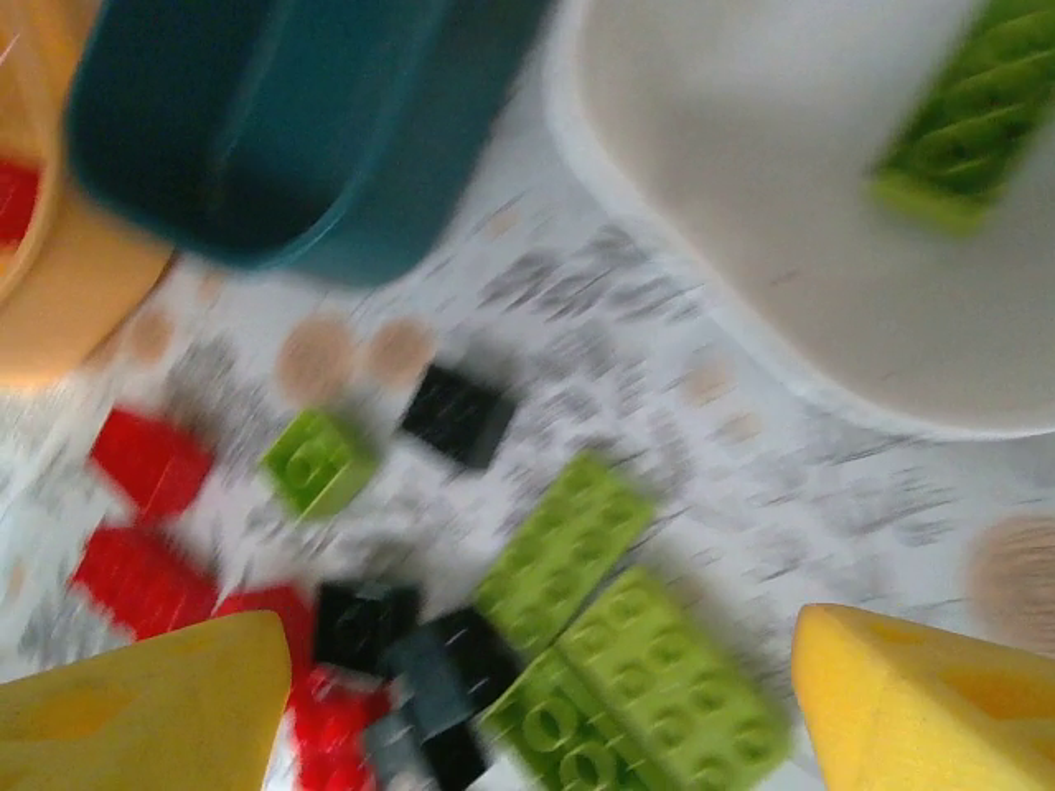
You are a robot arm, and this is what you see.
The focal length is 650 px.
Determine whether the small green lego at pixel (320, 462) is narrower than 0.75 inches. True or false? False.
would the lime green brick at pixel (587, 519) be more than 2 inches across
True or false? False.
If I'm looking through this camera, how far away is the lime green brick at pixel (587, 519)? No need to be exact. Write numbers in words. Eight inches.
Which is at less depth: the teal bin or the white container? The white container.
